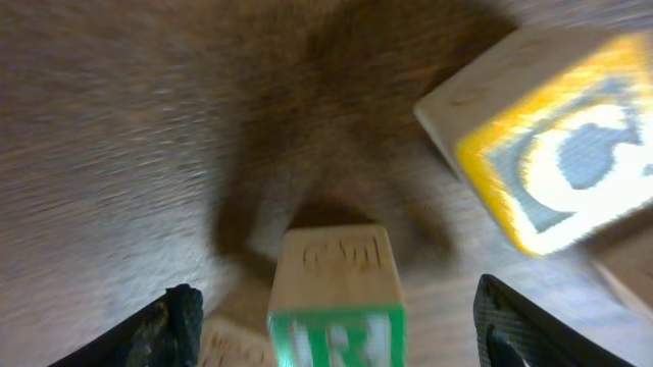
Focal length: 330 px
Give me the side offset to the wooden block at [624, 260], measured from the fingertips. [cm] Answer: About 8.6 centimeters right, I think.
